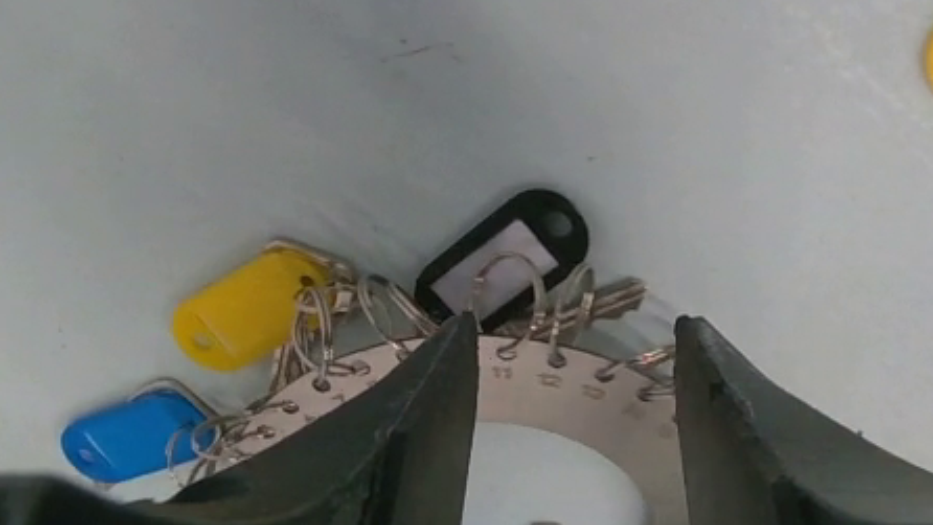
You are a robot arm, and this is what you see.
[request] In this picture, how far from the camera is the blue-capped key @ <118, 442> (inches)? No need to be exact.
[reply] 9
[request] Would the yellow-capped key @ <229, 325> go between two walls 1.6 inches apart? Answer yes or no.
[reply] Yes.
[request] i need the depth for the yellow-capped key @ <229, 325>
(Unit: inches) No need to be exact.
[reply] 8
